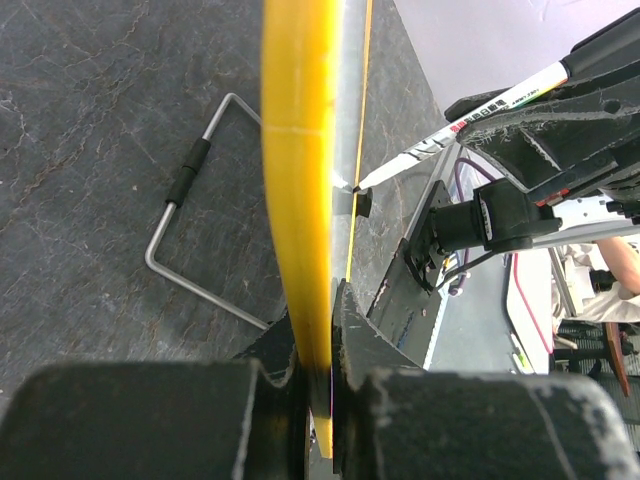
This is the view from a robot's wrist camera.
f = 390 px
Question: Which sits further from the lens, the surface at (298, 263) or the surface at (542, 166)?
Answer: surface at (542, 166)

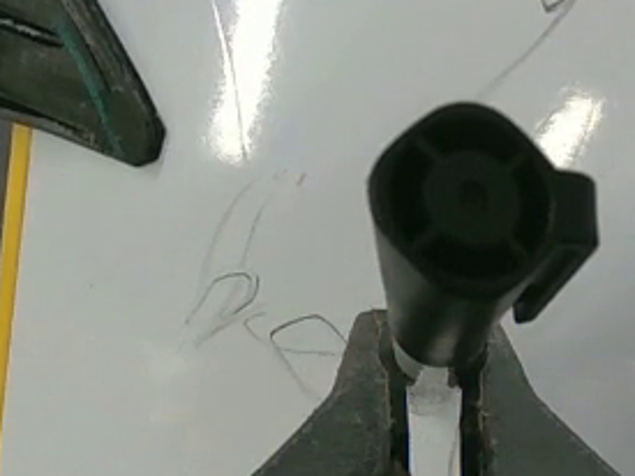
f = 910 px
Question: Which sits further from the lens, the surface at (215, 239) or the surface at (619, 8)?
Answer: surface at (215, 239)

